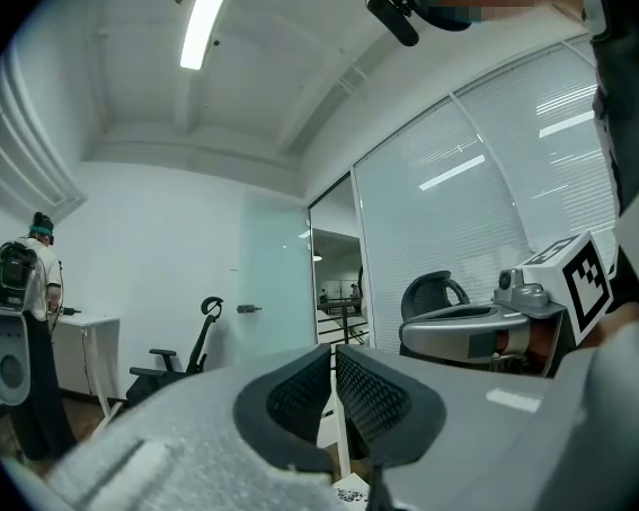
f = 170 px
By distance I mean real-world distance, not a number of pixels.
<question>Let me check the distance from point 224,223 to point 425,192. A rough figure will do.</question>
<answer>1927 millimeters.</answer>
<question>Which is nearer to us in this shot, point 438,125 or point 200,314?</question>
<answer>Point 438,125.</answer>
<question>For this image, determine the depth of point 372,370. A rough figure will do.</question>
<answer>70 millimeters.</answer>
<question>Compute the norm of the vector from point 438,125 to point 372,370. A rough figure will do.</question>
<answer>1574 millimeters.</answer>
